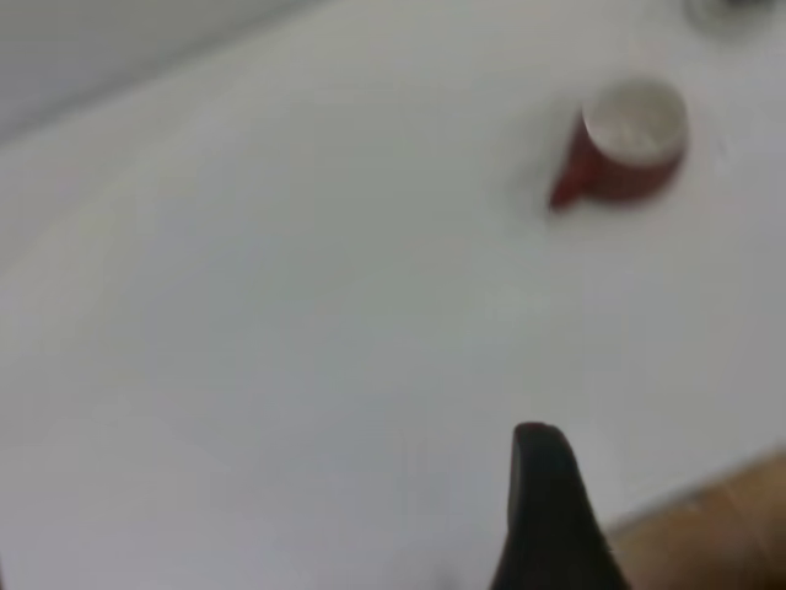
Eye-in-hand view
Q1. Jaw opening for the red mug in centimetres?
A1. 8.9 cm or so.

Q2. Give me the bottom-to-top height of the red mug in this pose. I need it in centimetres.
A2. It's 8.5 cm tall.

